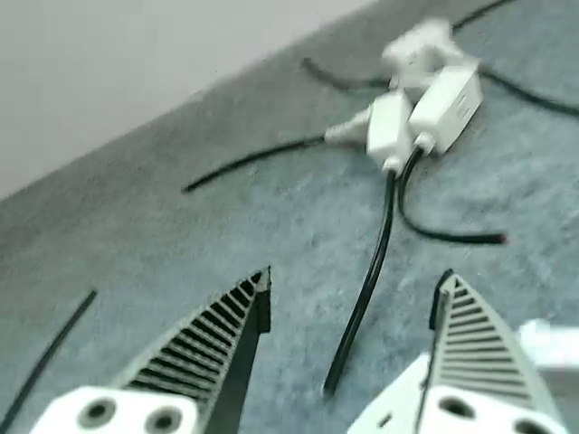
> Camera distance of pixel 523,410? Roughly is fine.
7 centimetres.
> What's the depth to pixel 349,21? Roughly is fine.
43 centimetres.
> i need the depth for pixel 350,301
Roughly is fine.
22 centimetres.
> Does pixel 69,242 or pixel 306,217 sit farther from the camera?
Pixel 69,242.
